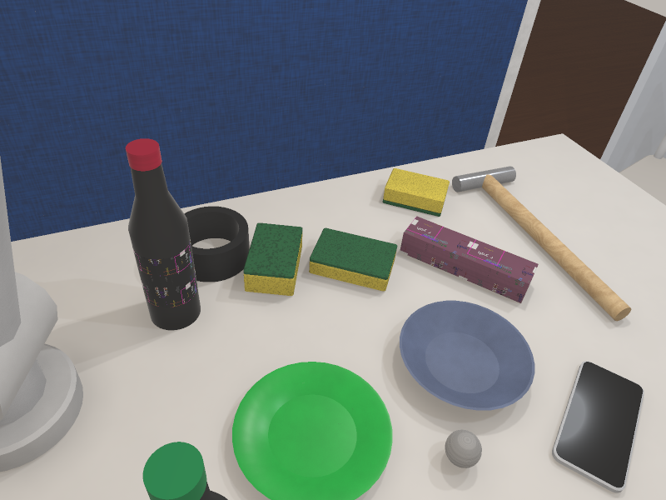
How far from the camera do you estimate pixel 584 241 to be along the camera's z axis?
2.620 feet

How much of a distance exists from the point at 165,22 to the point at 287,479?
0.69 m

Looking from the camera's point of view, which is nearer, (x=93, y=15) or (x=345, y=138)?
(x=93, y=15)

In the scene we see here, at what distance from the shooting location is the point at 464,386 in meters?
0.58

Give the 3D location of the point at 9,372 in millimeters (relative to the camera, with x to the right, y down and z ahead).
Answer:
(-268, 101, 434)

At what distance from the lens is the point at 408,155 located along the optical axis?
1.21m

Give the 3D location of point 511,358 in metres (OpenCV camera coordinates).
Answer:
(0.207, 0.126, 0.608)

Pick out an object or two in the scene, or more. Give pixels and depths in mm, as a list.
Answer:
- box (469, 258): 695 mm
- sponge (415, 192): 811 mm
- phone (599, 427): 553 mm
- plate (312, 433): 531 mm

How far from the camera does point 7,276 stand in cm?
39.7

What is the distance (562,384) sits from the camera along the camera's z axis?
23.64 inches

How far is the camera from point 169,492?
0.26 meters

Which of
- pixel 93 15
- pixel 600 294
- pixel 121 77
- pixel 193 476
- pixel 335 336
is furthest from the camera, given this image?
pixel 121 77

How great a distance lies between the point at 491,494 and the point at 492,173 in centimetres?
53.3

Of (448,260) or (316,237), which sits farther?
(316,237)

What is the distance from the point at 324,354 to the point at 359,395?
72 millimetres

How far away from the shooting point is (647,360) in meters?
0.64

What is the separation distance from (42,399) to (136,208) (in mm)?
204

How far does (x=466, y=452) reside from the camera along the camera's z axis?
0.50 m
